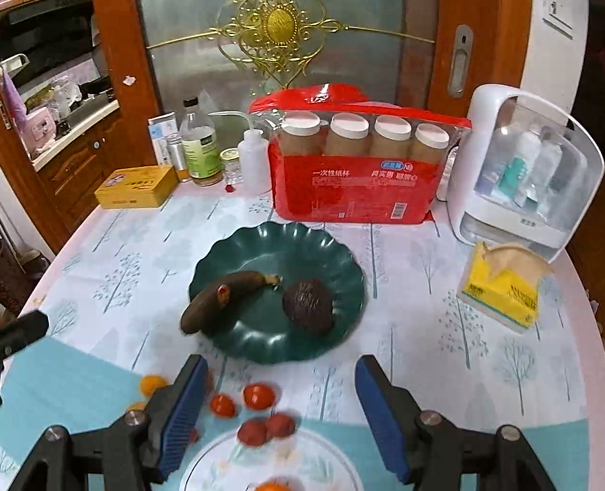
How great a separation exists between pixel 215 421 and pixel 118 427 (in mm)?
269

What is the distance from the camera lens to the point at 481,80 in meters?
0.43

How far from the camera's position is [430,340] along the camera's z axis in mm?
354

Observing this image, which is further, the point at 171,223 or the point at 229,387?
the point at 171,223

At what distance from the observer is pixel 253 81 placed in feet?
1.82

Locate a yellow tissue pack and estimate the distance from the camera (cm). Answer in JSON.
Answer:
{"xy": [503, 283], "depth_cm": 35.1}

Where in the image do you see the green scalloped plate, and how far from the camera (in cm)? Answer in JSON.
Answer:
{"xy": [280, 240], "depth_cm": 46.3}

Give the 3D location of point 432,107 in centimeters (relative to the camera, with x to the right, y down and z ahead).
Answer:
(26.7, -28.8, 51.3)

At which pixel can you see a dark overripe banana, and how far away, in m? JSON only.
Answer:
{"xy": [222, 298], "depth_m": 0.352}

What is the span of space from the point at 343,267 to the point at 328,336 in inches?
4.42

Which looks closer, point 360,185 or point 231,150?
point 360,185

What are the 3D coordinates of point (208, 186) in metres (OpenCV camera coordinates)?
(-0.200, -0.132, 0.607)

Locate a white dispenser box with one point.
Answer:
[525, 168]

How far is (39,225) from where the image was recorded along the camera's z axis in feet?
3.01

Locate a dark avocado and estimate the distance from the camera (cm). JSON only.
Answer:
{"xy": [307, 307], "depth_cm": 33.1}

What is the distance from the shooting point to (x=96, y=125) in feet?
3.95

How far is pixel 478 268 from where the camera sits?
0.38 m

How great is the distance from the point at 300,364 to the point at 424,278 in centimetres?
23.6

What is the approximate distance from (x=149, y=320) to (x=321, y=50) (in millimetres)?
567

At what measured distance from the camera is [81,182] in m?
1.17

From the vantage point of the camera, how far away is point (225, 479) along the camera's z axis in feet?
0.75
